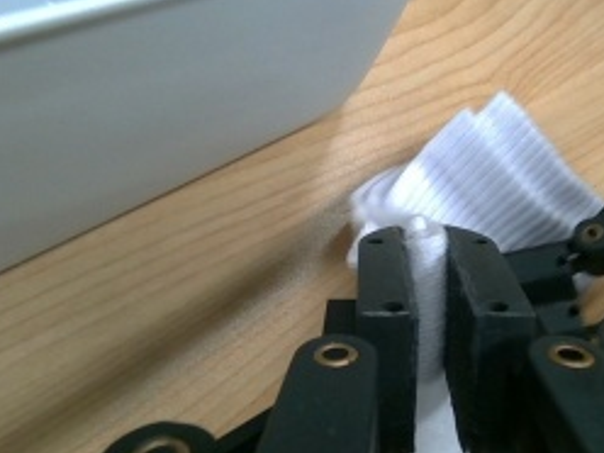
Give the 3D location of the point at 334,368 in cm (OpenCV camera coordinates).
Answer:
(0.4, 1.9, 7.0)

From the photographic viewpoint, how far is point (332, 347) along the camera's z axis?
0.246 feet

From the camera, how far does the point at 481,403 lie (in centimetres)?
7.9

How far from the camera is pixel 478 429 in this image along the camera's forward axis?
0.264 ft

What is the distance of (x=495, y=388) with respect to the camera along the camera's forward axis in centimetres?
7.8

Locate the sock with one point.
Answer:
[500,169]

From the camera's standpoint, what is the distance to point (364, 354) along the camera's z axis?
7.3cm

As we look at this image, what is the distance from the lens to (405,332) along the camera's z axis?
0.08 m

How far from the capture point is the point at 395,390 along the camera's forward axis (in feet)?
0.27

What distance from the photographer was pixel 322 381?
6.7 cm

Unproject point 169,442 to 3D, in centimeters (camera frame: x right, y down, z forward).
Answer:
(-1.5, 2.4, 6.1)
